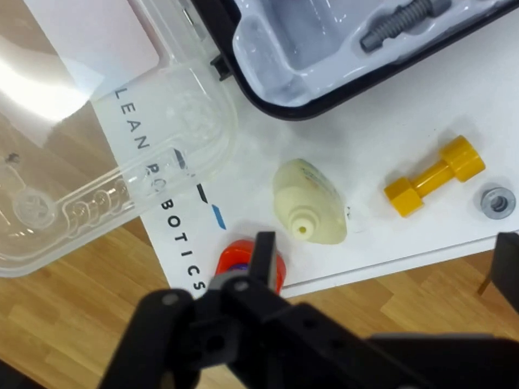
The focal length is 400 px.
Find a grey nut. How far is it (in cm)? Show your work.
Pixel: (497, 198)
Edges: (480, 203), (516, 203)
Apparent size = 516 − 480 = 36 px
Real size ≈ 2.5 cm
Distance = focal length × real size / apparent size = 400 × 2.5 / 36 = 27.8 cm
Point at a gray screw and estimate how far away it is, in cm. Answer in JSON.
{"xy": [390, 29], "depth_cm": 22.6}
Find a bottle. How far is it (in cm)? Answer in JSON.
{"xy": [308, 205], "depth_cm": 22.8}
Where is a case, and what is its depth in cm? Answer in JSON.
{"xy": [65, 59], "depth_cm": 27.9}
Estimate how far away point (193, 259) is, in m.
0.326
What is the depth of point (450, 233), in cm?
31.4
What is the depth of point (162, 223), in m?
0.317
